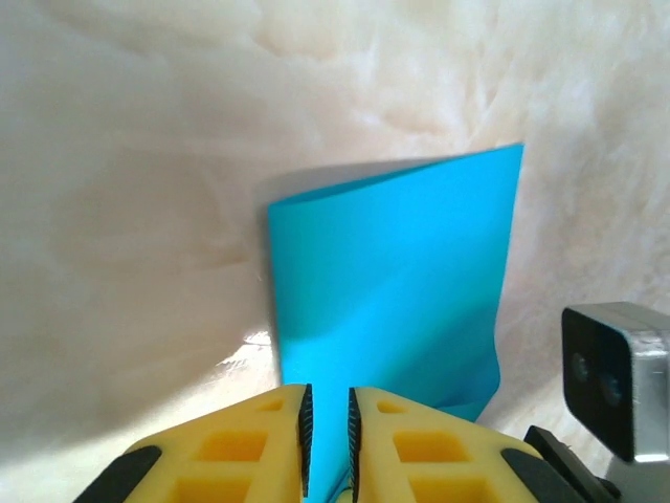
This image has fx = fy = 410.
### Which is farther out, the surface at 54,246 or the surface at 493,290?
the surface at 493,290

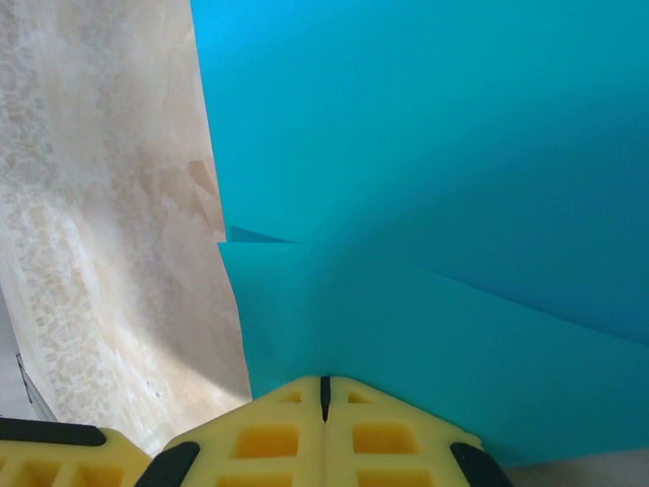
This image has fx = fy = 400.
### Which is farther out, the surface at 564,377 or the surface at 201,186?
the surface at 201,186

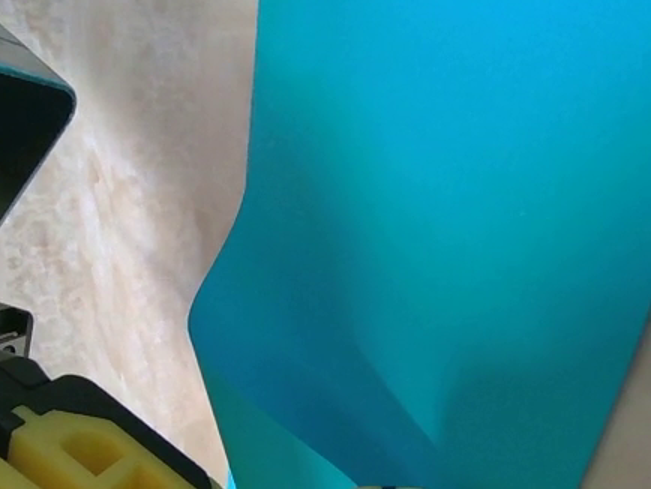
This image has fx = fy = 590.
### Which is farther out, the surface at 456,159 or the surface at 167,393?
the surface at 167,393

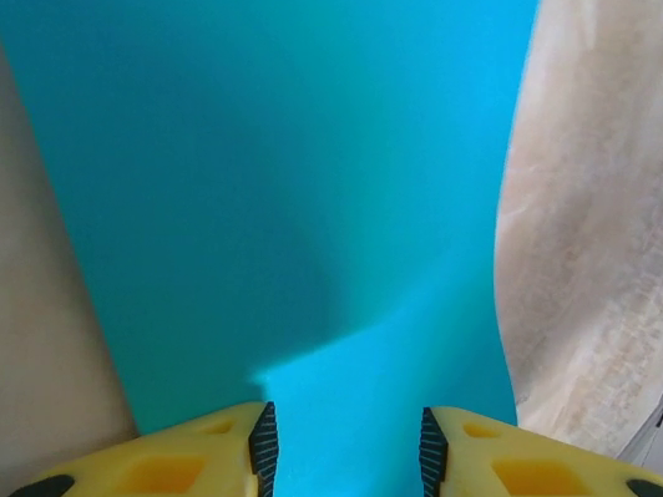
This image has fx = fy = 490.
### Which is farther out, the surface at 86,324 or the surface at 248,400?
the surface at 248,400

